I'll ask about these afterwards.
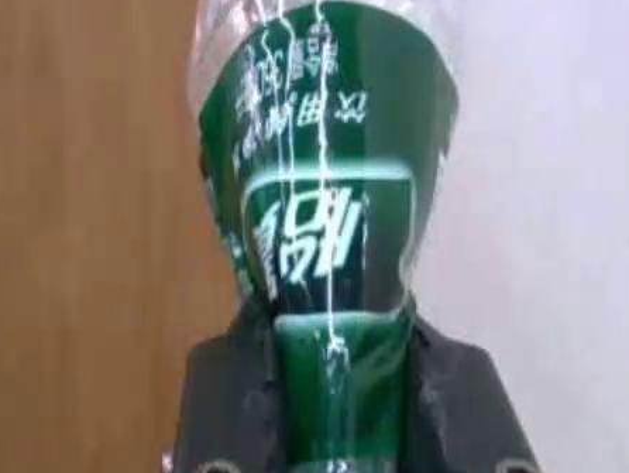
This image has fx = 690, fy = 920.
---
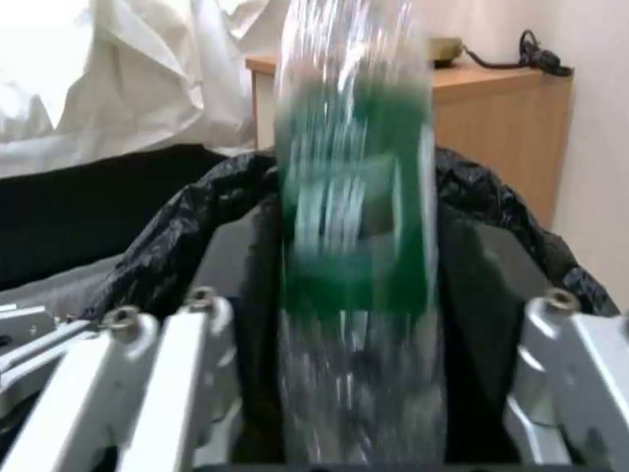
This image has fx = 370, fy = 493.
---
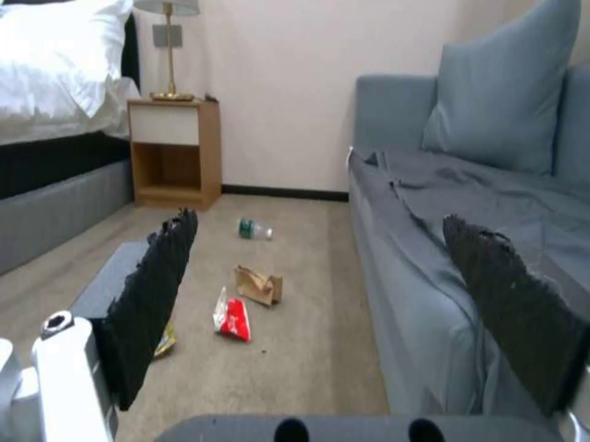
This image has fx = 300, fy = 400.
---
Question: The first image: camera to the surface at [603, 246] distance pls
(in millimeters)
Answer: approx. 467 mm

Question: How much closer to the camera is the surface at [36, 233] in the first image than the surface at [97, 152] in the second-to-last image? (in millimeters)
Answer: 92 mm

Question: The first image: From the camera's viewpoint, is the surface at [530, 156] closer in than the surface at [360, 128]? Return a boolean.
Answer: false

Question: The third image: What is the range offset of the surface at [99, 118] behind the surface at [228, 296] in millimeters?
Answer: approx. 390 mm

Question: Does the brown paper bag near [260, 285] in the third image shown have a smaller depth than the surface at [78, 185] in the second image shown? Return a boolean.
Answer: false

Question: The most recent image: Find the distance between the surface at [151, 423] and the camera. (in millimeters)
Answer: approx. 607 mm

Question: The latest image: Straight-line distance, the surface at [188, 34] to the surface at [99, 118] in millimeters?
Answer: approx. 699 mm

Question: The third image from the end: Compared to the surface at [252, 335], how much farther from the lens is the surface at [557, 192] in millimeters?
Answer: approx. 363 mm

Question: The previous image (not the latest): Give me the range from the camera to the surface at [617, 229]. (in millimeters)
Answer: approx. 514 mm

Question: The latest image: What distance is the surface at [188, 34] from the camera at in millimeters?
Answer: approx. 1805 mm

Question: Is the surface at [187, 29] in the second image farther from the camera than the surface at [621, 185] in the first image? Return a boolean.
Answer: true

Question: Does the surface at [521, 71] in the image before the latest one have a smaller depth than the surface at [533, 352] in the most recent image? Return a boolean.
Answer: false

